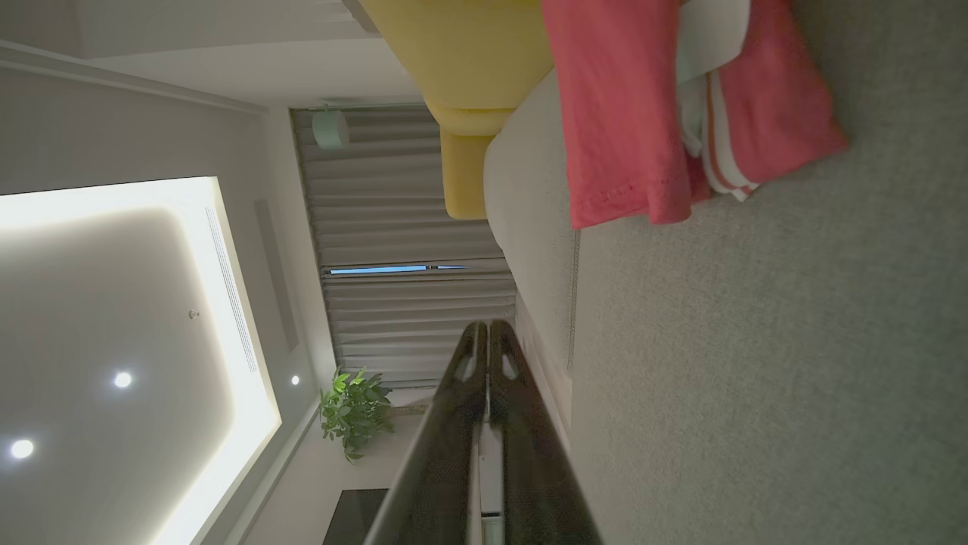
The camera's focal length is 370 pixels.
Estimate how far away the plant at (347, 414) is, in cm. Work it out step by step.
Actual size ≈ 66.6 cm
Edge pixels: (324, 434), (382, 386)
Size in the image = √((382 − 324)² + (434 − 386)²) = 75 px
Distance from the camera = focal length × actual size / size in the image = 370 × 66.6 / 75 = 328.6 cm
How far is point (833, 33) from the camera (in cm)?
10.9
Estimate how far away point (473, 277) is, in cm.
394.9
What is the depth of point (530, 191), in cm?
71.3
